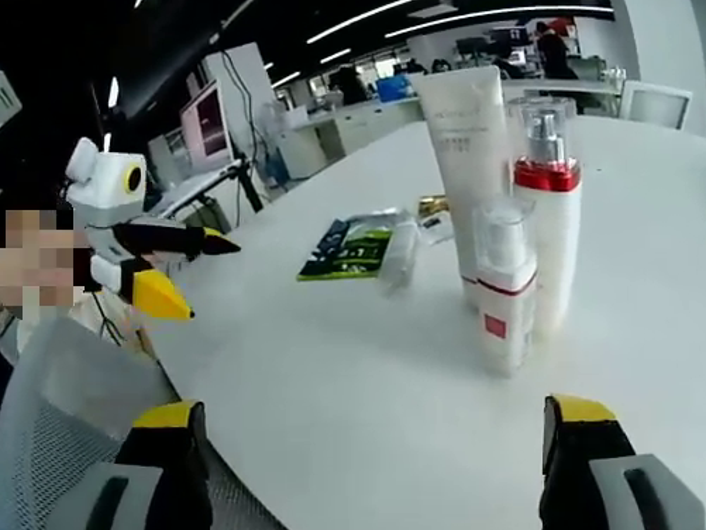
Say how far the tall white tube seen at (469, 145) is from the red collar seen at (547, 176). A rough figure will do.
I get 5cm.

Depth reading at the red collar seen at (547, 176)? A rough figure will do.
I'd say 13cm.

Compute the depth of the tall white tube seen at (469, 145) in camera coordinates. A rough figure will do.
It's roughly 16cm from the lens.

Please estimate how far the spot at (400, 17) lies from the spot at (251, 57). A rough figure will do.
I'd say 262cm.

Is the spot at (400, 17) at less than 200cm from the camera?
no

What depth does the camera see the spot at (217, 133) at? A rough figure will do.
Roughly 69cm from the viewpoint.

